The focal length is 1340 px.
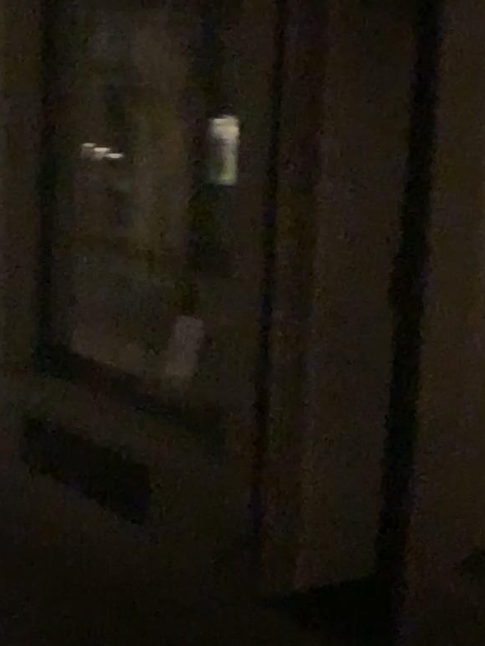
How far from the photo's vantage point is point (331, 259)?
4603 millimetres

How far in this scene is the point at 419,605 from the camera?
3818 mm

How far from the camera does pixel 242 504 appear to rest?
4.63 m

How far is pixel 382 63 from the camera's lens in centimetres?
455

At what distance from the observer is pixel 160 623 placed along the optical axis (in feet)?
14.8

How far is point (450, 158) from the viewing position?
364 cm

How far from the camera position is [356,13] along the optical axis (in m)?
4.47

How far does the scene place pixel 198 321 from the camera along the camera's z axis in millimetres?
4808
